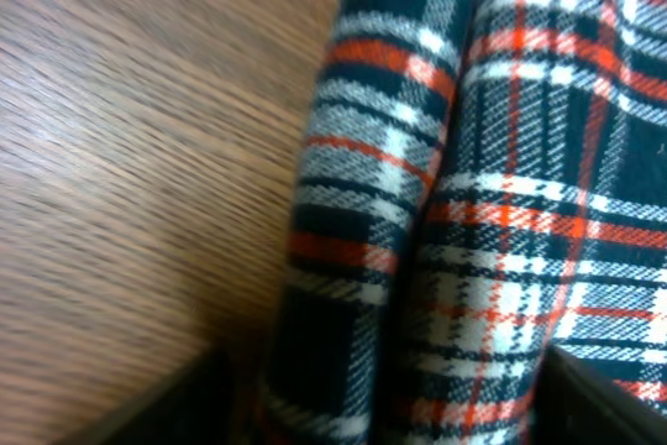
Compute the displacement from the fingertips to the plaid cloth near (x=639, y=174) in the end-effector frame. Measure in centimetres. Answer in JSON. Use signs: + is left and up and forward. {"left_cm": -7.1, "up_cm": 3.5, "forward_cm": 3.6}
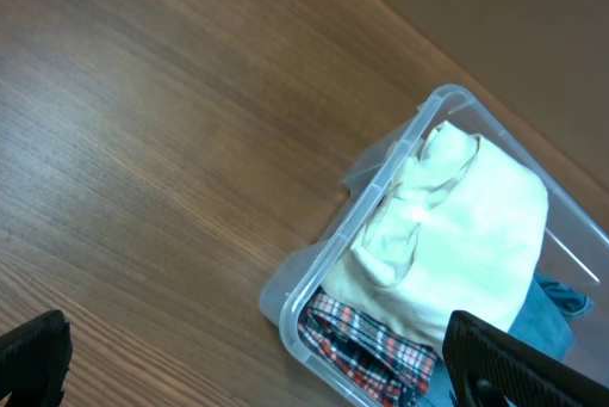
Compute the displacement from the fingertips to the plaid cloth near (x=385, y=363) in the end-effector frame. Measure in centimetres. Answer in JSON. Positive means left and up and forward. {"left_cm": -11.4, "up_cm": -22.3, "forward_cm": 17.8}
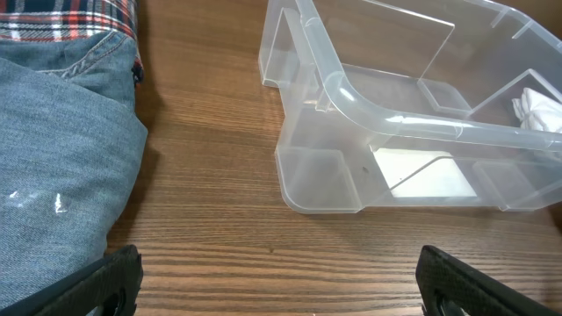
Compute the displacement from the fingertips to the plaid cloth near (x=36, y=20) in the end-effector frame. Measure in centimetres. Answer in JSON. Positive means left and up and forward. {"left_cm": 19.8, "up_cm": 7.2, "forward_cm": 18.2}
